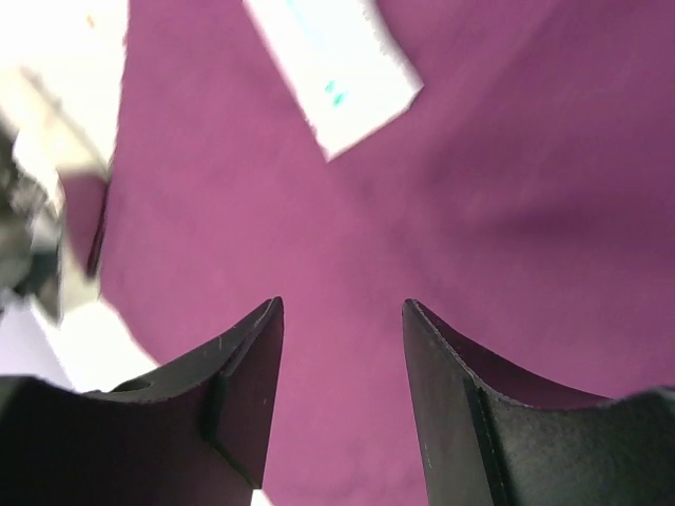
the spot at (x=571, y=267) depth from viewpoint (m): 0.154
the spot at (x=392, y=120) depth value (m): 0.171
the spot at (x=268, y=215) minus the spot at (x=488, y=203) depth (m): 0.076
range the spot at (x=268, y=215) to the spot at (x=488, y=203) (m): 0.126
the spot at (x=238, y=190) distance to camera (m): 0.244
the spot at (x=500, y=120) depth (m): 0.147
